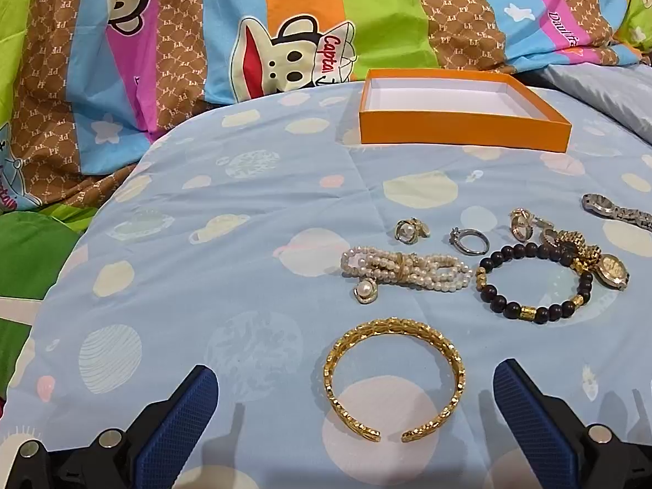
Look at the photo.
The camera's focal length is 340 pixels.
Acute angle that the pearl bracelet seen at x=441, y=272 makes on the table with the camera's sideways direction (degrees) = 12
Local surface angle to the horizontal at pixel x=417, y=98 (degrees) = 2
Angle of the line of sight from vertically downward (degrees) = 49
